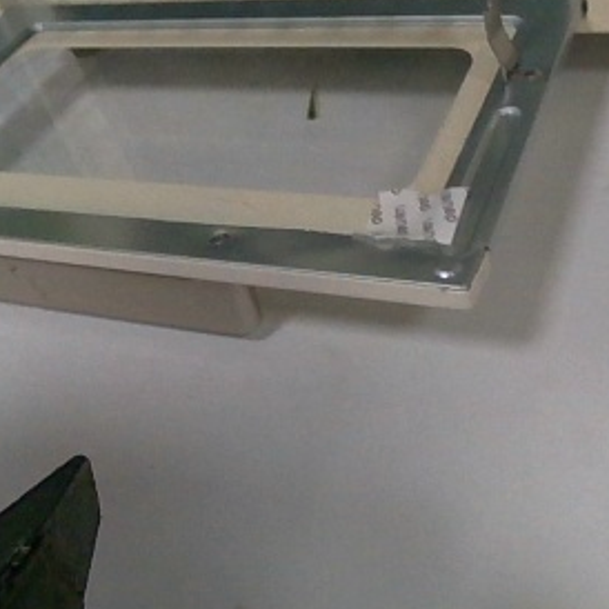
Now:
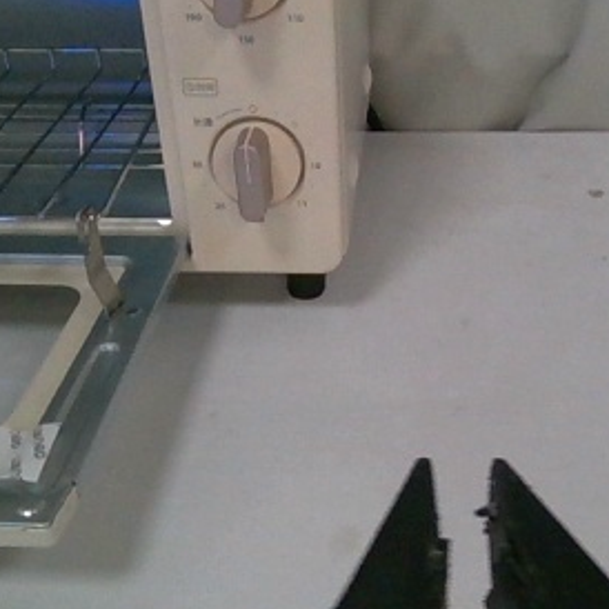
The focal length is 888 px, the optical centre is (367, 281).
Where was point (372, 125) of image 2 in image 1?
out of view
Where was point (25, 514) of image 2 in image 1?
[442, 275]
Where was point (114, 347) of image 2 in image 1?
[515, 112]
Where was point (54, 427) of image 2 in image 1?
[462, 192]
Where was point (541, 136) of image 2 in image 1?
out of view
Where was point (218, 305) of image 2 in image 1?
out of view
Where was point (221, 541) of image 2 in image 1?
out of view
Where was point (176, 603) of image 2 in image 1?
[582, 376]
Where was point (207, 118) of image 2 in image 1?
out of view
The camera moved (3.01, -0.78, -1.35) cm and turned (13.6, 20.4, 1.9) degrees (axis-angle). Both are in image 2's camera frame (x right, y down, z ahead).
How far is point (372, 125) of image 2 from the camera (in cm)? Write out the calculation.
Match in image 1: out of view, so can't triangulate
Depth by eye ≈ 56.8 cm
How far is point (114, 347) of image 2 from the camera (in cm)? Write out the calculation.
Match in image 1: (515, 112)
Lens distortion: small
Without the rotation = (515, 112) rotated by (-13.6, -20.4, -1.9) degrees = (192, 327)
Disparity in x = 192 − 114 = 78 px
Pixels from centre = 192 − 367 = -175 px
Depth = (focal length × move right − pixels from centre × move ahead) ÷ disparity = (888 × 3.01 − (-175) × (-1.35)) ÷ 78 = (2672.88 − 236.25) ÷ 78 = 2436.63 ÷ 78 = 31.2 cm
